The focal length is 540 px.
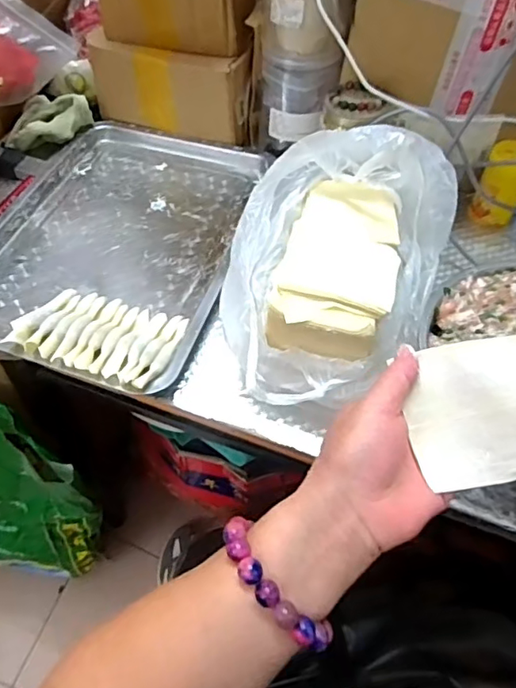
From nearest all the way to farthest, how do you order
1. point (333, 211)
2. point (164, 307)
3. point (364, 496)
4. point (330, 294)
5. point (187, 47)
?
1. point (364, 496)
2. point (330, 294)
3. point (333, 211)
4. point (164, 307)
5. point (187, 47)

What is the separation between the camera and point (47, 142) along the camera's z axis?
72.1 cm

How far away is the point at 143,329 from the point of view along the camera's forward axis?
21.31 inches

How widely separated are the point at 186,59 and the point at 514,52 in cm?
37.0

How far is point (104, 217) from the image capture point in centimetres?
65.1

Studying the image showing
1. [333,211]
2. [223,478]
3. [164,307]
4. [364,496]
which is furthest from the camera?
[223,478]

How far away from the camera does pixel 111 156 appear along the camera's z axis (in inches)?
28.24

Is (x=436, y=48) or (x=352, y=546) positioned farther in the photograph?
(x=436, y=48)

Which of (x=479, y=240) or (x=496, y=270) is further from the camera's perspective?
(x=479, y=240)

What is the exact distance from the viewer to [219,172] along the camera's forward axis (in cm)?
70.2

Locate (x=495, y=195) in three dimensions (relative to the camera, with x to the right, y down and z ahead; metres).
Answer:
(0.263, -0.168, 0.623)

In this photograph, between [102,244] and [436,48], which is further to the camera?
[102,244]

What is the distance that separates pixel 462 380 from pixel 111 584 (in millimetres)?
1000

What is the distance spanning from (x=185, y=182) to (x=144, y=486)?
70.9cm

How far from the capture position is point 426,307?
482 millimetres

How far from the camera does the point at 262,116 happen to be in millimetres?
704

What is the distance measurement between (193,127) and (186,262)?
8.67 inches

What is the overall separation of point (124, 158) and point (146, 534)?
800 mm

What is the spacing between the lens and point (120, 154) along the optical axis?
2.363 feet

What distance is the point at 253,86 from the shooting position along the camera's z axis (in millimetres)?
671

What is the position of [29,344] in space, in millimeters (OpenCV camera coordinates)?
(-211, 0, 487)

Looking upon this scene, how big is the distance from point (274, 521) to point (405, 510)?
73 mm

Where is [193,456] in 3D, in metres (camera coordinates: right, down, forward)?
(-0.094, 0.158, 0.788)
